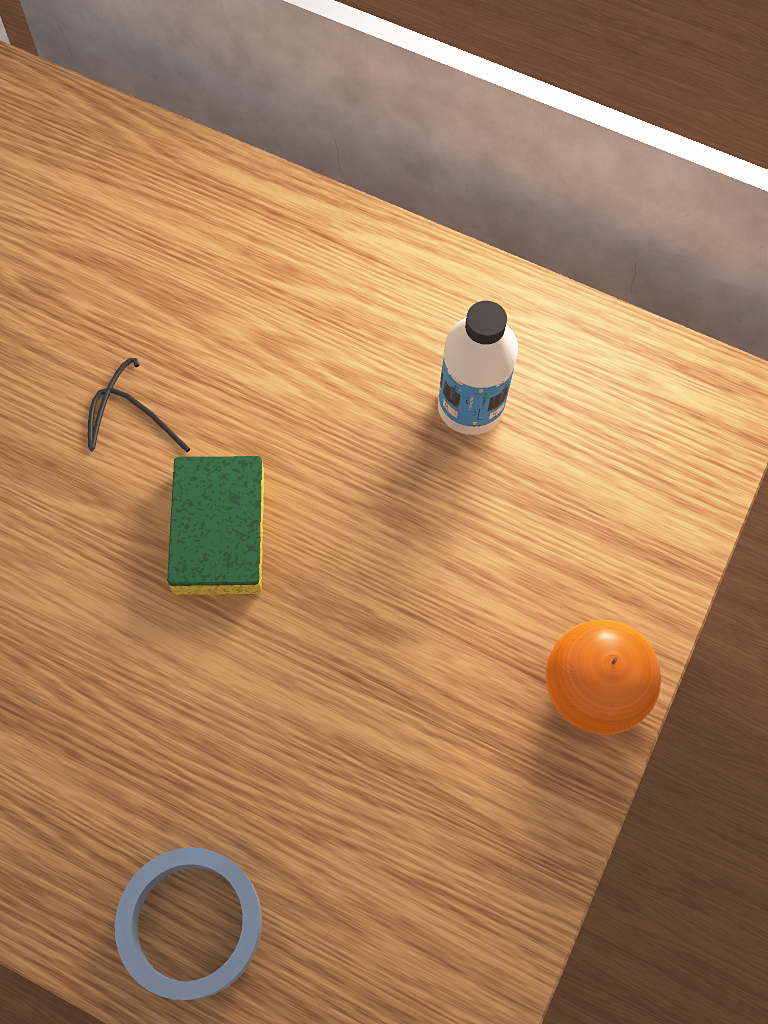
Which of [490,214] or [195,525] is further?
[490,214]

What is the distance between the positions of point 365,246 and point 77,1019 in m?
1.113

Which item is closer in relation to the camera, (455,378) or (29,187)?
(455,378)

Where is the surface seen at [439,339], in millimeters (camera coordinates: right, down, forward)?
(48, -149, 1013)

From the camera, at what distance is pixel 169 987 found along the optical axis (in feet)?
2.583

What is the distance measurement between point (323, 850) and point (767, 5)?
2.036 m

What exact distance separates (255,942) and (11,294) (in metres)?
0.584

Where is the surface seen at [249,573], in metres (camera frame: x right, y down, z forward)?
(-0.103, 0.047, 0.898)

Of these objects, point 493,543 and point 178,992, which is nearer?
point 178,992

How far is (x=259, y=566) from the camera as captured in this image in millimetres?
904

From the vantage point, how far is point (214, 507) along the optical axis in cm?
91.9

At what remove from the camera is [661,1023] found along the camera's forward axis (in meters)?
1.565

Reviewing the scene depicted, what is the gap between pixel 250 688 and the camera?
35.11 inches

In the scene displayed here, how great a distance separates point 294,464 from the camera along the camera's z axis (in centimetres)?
96.5

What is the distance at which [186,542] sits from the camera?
90.7 cm

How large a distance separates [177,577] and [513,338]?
1.036 feet

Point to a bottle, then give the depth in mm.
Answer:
[477,369], 886 mm

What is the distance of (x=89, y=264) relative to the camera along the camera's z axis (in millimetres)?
1037
